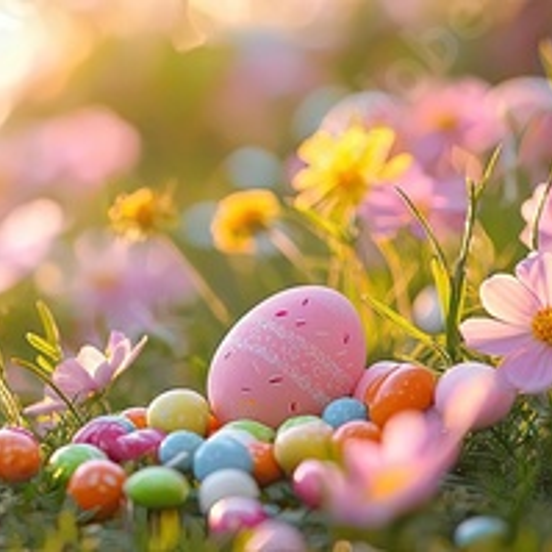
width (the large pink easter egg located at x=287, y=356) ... 1.7 inches
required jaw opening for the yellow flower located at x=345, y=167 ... 1.6 inches
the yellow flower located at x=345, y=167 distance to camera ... 41.1 inches
